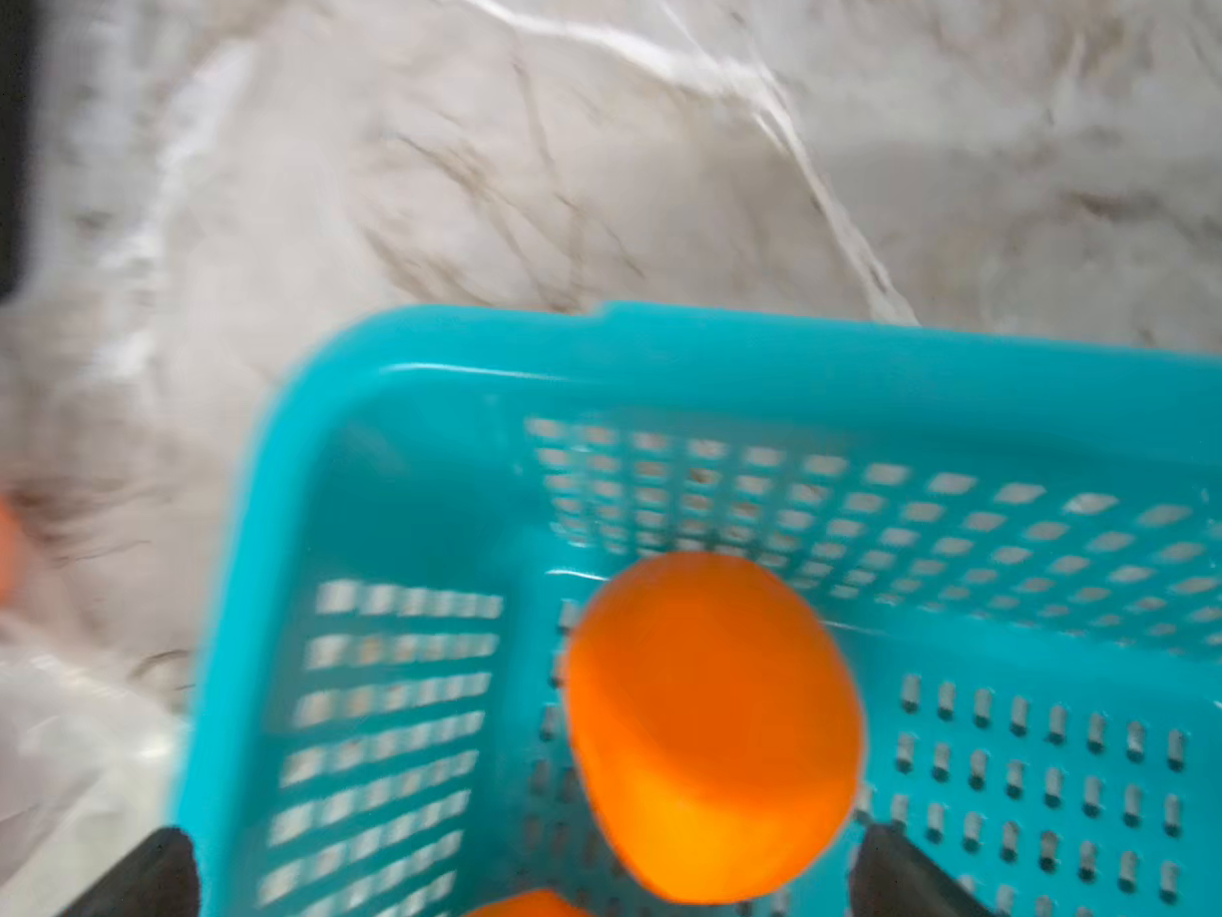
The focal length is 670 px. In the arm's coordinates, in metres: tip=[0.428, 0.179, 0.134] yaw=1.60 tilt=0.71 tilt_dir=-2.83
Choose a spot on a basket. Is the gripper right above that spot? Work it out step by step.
Basket: at (1147, 573)
Spot straight below the gripper: (586, 781)
Offset right in the picture ≈ 0.112 m
Offset up in the picture ≈ 0.041 m
Picture right, in the arm's axes = (cos(yaw), sin(yaw)) = (cos(1.60), sin(1.60)) = (-0.029, 1.000)
Picture up, in the arm's axes = (-sin(yaw), cos(yaw)) = (-1.000, -0.029)
Move = offset right * picture right + offset up * picture up = 0.112 * (-0.029, 1.000) + 0.041 * (-1.000, -0.029) = (-0.044, 0.111) m
Goal = tip + move = (0.428, 0.179) + (-0.044, 0.111) = (0.384, 0.290) m
Length of the move = sqrt((-0.044)^2 + 0.111^2) = 0.119 m
Lined up (within 0.02 m)? 0.119 >= 0.02, so no
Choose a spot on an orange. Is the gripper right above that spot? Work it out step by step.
Orange: at (714, 710)
Spot straight below the gripper: (586, 781)
Offset right in the picture ≈ 0.027 m
Offset up in the picture ≈ 0.015 m
Picture right, in the arm's axes = (cos(yaw), sin(yaw)) = (cos(1.60), sin(1.60)) = (-0.029, 1.000)
Picture up, in the arm's axes = (-sin(yaw), cos(yaw)) = (-1.000, -0.029)
Move = offset right * picture right + offset up * picture up = 0.027 * (-0.029, 1.000) + 0.015 * (-1.000, -0.029) = (-0.016, 0.027) m
Goal = tip + move = (0.428, 0.179) + (-0.016, 0.027) = (0.412, 0.206) m
Length of the move = sqrt((-0.016)^2 + 0.027^2) = 0.031 m
Lined up (within 0.02 m)? 0.031 >= 0.02, so no
